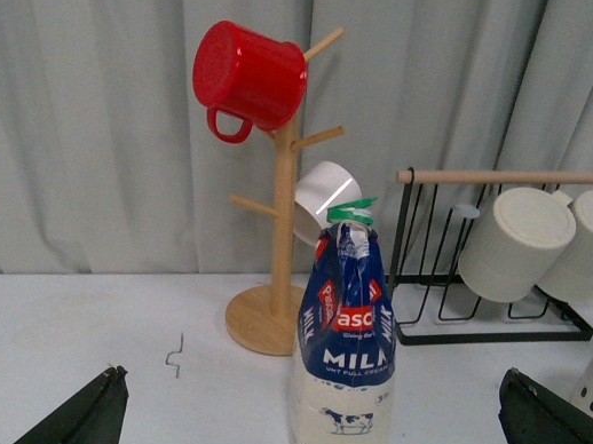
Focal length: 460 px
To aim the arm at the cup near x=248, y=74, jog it 0.02 meters left and 0.03 meters up.
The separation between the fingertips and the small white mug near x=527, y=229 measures 0.40 meters.
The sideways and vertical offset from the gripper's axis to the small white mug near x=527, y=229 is 0.23 meters right and 0.10 meters down.
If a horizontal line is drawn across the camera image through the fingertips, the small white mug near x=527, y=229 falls above it.
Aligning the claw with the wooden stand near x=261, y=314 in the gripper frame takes 0.01 meters left and 0.23 meters down.
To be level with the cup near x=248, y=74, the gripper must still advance 0.30 meters.
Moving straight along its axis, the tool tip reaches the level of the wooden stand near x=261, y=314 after 0.36 meters.
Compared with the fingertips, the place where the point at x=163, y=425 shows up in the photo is lower.
